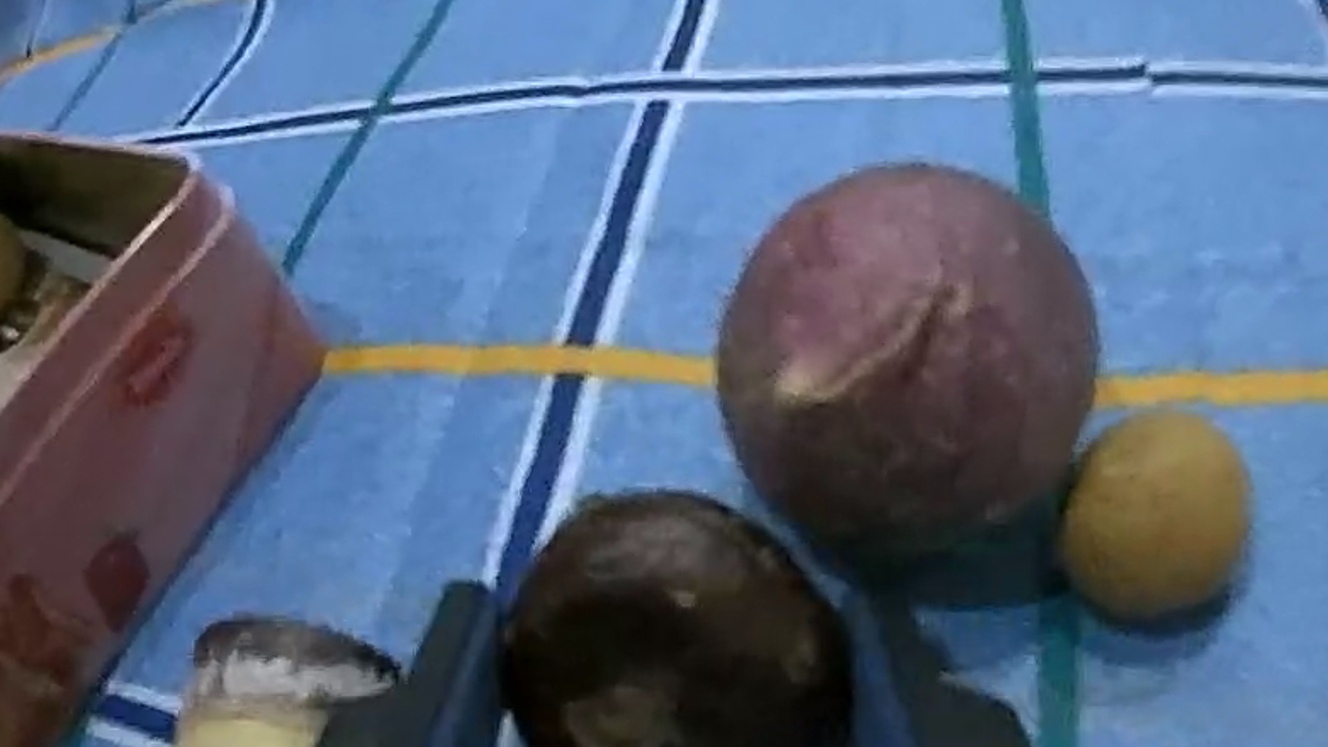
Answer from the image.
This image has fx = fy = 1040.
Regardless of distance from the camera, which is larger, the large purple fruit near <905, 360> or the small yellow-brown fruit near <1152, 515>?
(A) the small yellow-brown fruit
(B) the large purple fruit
(B)
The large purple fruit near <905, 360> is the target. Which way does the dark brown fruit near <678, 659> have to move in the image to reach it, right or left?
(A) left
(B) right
(B)
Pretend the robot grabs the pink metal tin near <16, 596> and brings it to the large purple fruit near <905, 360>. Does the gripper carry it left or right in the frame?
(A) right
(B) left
(A)
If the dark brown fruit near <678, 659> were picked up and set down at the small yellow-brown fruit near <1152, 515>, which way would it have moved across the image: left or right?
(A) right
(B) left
(A)
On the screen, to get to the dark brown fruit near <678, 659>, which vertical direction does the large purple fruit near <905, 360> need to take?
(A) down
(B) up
(A)
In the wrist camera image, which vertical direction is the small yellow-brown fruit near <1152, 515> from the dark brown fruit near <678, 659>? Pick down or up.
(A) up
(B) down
(A)
